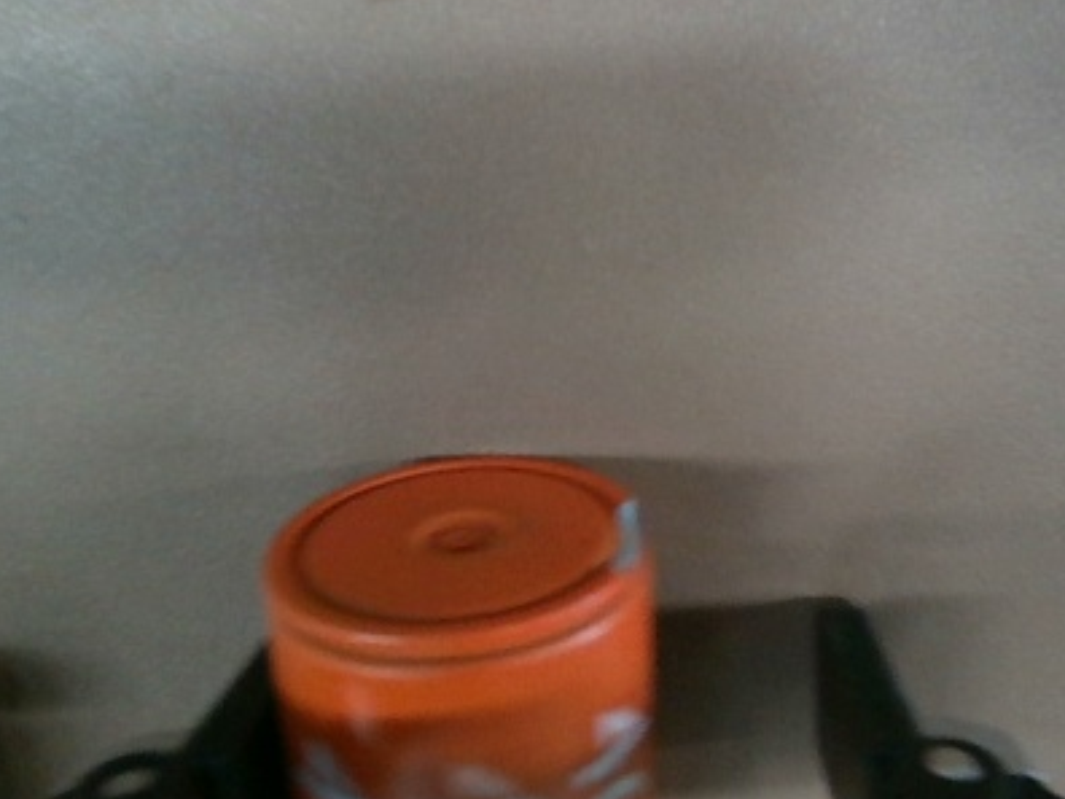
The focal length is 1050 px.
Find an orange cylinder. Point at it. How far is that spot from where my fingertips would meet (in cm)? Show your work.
Where the fingertips would meet: pixel (577, 653), depth ≈ 16.4 cm
Orange cylinder: pixel (458, 603), depth ≈ 11.6 cm
Ahead = object depth - fingertip depth = 11.6 - 16.4 = -4.8 cm
Right of the fingertips ≈ -1.0 cm
Down from the fingertips ≈ -2.4 cm
Distance = √(ahead² + right² + down²) = √((-4.8)² + (-1.0)² + (-2.4)²) = 5.5 cm
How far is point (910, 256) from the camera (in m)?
0.139
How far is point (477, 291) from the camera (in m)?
0.142
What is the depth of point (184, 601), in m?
0.154
